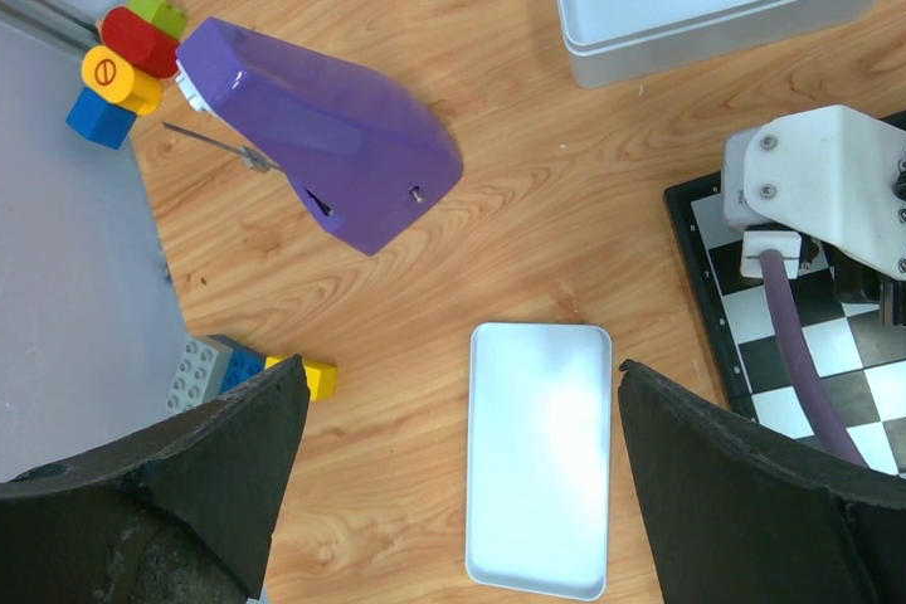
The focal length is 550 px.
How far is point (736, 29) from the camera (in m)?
0.33
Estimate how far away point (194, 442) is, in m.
0.09
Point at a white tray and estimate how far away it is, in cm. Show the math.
Position in the image: (541, 365)
Endpoints: (469, 459), (608, 463)
Apparent size = √((608 − 469)² + (463 − 459)²) = 139 px
Physical size ≈ 10.0 cm
Distance = focal length × physical size ÷ apparent size = 550 × 10.0 ÷ 139 = 39.6 cm
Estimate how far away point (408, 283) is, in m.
0.43
